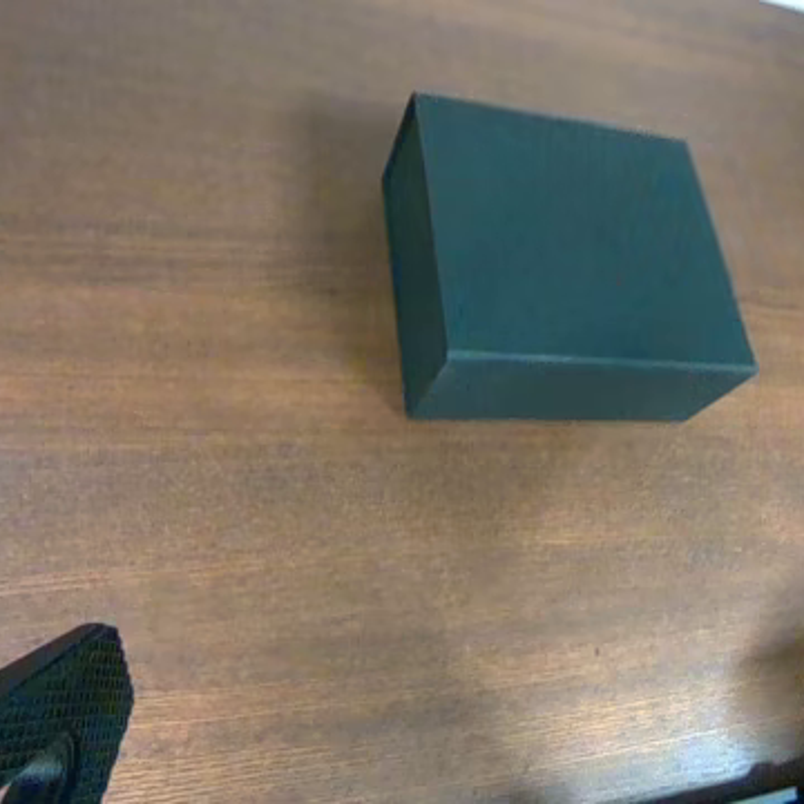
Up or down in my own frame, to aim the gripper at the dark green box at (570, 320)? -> down
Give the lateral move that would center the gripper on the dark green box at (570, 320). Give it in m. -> 0.053m to the right
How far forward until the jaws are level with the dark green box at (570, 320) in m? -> 0.314m
